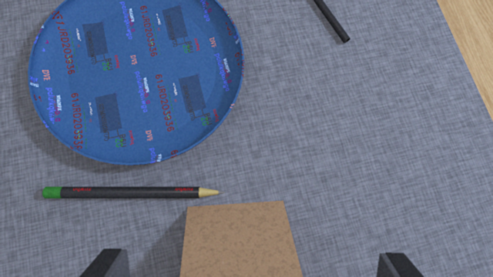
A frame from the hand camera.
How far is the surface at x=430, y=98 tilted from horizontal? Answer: ~0 deg.
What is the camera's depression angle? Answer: ~75 deg.
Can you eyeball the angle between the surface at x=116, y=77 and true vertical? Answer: ~90 deg.
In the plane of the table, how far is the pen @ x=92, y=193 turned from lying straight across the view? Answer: ~0 deg.
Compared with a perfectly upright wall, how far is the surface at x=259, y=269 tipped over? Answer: ~47 deg.
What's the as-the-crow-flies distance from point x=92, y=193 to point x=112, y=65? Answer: ~11 cm.
